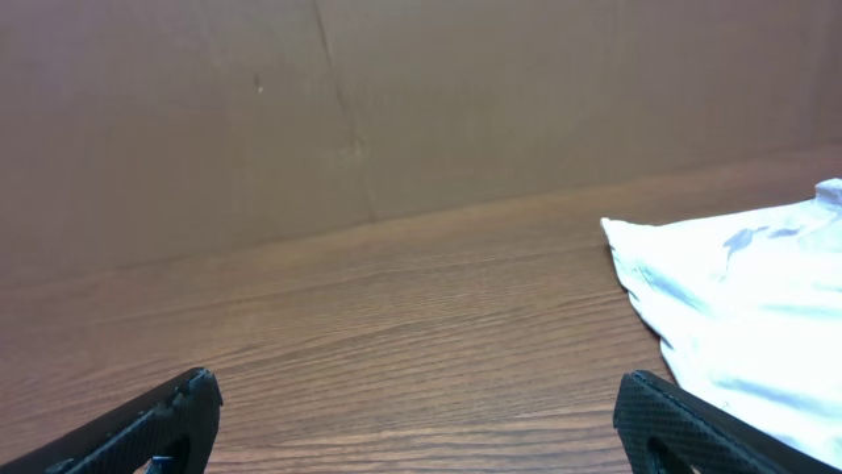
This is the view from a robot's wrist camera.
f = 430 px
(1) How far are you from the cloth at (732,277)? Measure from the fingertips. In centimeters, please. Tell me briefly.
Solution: It measures 37.4 cm.
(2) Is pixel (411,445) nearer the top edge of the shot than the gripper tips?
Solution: No.
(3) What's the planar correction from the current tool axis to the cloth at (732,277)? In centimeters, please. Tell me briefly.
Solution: You'd move 26.4 cm to the right and 10.9 cm down.
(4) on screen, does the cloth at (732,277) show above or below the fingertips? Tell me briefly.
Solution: In the picture, the cloth at (732,277) is above the fingertips.
